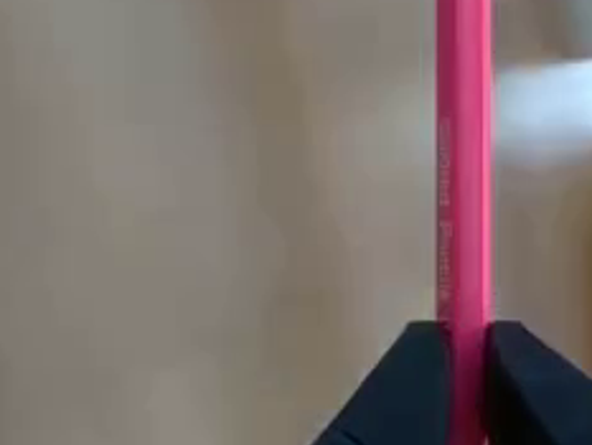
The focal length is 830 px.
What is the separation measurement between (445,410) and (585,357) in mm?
273

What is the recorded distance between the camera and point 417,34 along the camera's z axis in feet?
0.87

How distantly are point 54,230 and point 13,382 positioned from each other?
3.7 cm

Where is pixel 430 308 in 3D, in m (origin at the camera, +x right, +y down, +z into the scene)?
(0.046, 0.029, 0.277)

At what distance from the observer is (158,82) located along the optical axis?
218mm

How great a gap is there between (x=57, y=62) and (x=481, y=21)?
0.13m

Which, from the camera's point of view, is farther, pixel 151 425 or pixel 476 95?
pixel 151 425

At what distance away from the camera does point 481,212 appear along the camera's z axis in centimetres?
9.9

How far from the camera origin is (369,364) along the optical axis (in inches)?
10.40

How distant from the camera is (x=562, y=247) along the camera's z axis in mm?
314

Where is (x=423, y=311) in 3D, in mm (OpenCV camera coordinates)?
(44, 30, 275)

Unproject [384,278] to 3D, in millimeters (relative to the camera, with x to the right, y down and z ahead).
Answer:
(29, 18, 265)

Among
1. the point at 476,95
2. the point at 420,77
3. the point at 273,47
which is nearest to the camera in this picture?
the point at 476,95

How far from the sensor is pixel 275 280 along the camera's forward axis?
242 millimetres

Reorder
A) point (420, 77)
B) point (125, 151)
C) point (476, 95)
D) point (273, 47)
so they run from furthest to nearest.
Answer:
1. point (420, 77)
2. point (273, 47)
3. point (125, 151)
4. point (476, 95)

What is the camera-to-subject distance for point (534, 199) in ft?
0.99

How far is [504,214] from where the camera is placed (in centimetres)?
29.4

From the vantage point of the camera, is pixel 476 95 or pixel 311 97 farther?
pixel 311 97

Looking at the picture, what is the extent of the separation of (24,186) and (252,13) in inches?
3.04

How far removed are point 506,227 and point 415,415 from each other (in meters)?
0.23

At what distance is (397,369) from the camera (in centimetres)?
8.9

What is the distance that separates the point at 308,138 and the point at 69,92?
0.07 m

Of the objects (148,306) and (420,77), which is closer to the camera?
(148,306)
